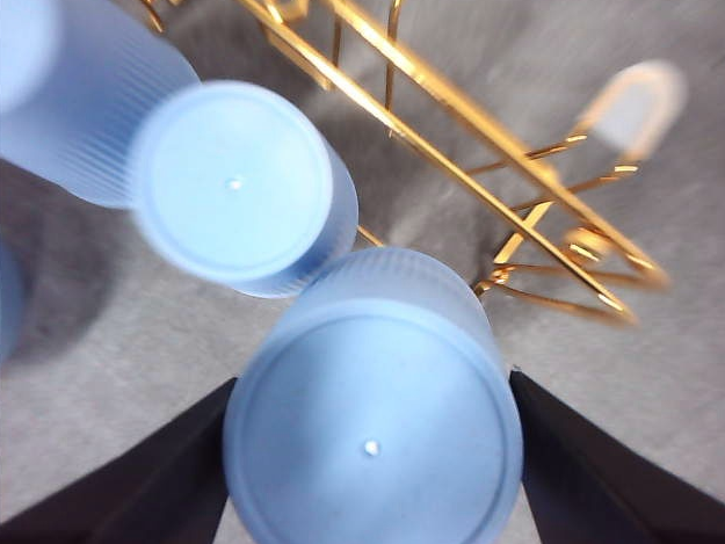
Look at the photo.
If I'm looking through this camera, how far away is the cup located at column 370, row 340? It's about 10.0 cm away.
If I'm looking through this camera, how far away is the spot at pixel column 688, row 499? It's about 7.1 cm away.
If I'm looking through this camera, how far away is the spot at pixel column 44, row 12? It's about 14.7 cm away.
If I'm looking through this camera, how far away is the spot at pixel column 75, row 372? It's about 30.2 cm away.
